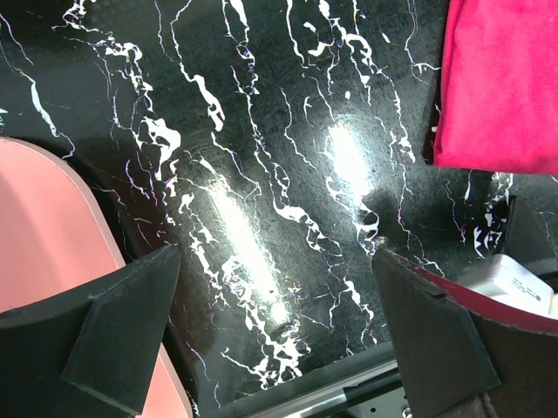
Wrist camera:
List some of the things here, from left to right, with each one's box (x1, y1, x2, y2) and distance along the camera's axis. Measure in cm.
1. red cloth: [434, 0, 558, 175], 29.4 cm
2. white plastic device: [458, 254, 558, 316], 21.2 cm

